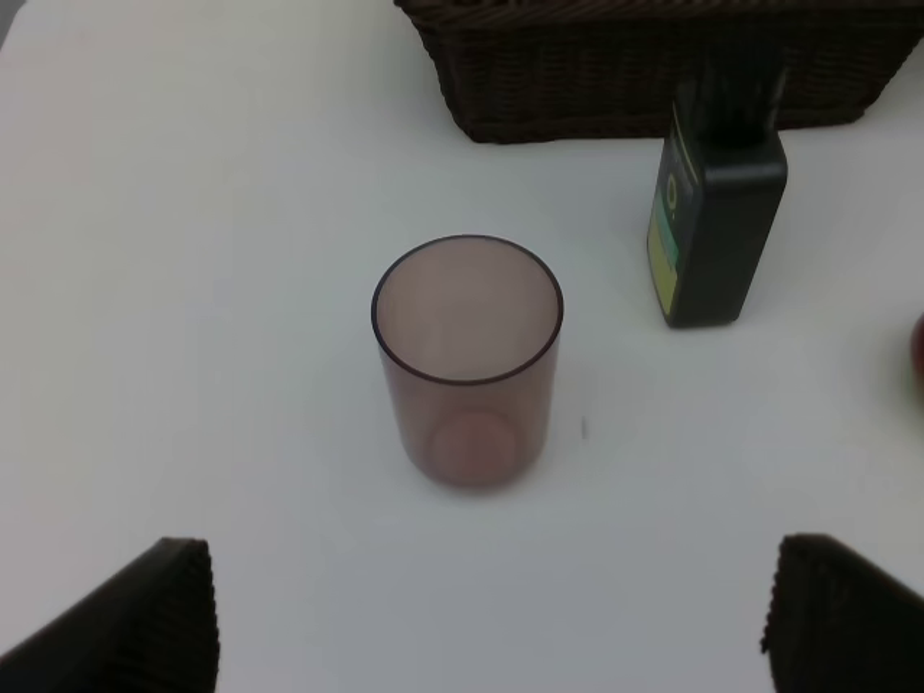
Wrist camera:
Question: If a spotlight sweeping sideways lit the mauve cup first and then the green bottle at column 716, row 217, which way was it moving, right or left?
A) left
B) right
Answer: B

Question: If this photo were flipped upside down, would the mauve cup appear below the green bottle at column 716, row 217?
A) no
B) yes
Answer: A

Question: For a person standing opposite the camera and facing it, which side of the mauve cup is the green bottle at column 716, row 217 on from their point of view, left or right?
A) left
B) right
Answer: A

